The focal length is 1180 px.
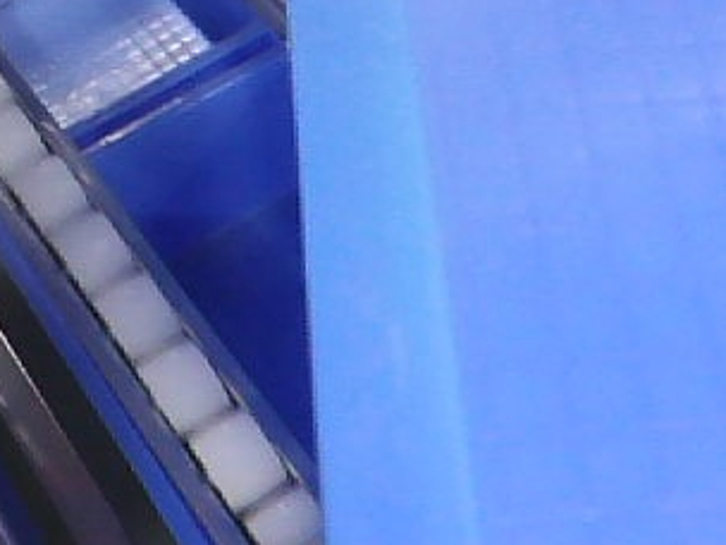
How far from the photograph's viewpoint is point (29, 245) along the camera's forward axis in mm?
492

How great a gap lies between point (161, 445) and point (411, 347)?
32.6cm

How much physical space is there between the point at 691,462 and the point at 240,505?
0.609ft

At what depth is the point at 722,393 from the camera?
0.946 feet

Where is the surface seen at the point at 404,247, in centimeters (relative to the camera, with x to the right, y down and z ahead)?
(0.5, -0.3, 12.8)

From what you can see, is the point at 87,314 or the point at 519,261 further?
the point at 87,314

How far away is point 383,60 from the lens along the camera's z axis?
0.478 feet

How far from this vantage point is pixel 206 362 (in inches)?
17.33

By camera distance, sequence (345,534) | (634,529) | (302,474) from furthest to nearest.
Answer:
(302,474)
(634,529)
(345,534)

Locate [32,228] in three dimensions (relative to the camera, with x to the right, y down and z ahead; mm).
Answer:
(-135, -18, 494)

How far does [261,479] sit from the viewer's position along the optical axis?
415 mm

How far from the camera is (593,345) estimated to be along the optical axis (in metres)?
0.293

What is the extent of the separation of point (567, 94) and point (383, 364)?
0.231 metres

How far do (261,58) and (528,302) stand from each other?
612mm

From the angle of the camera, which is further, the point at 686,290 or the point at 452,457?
the point at 686,290

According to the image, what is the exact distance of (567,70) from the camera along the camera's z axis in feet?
1.106

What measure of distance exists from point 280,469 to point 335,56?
29.0 centimetres

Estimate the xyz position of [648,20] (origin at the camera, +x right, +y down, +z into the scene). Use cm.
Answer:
(8.4, -7.4, 34.9)

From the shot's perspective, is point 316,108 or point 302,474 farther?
point 302,474

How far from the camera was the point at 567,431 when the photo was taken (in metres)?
0.278

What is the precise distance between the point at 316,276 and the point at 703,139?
8.60 inches

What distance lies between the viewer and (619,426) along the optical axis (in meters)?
0.276

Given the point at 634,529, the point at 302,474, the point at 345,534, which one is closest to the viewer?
the point at 345,534
